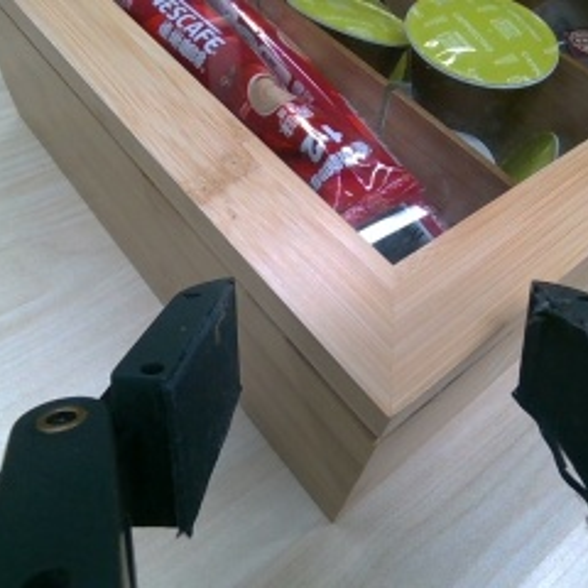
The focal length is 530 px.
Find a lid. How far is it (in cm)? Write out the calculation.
Pixel: (481, 40)
Endpoints: (412, 44), (557, 44)
Size in pixels = 557 - 412 = 145 px
Physical size ~ 5.0 cm
Distance = focal length * physical size / size in pixels = 530 * 5.0 / 145 = 18.3 cm
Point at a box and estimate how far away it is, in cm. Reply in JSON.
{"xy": [371, 336], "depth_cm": 10.6}
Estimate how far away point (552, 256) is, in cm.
11.8
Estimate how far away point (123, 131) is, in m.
0.13
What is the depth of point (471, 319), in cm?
10.1
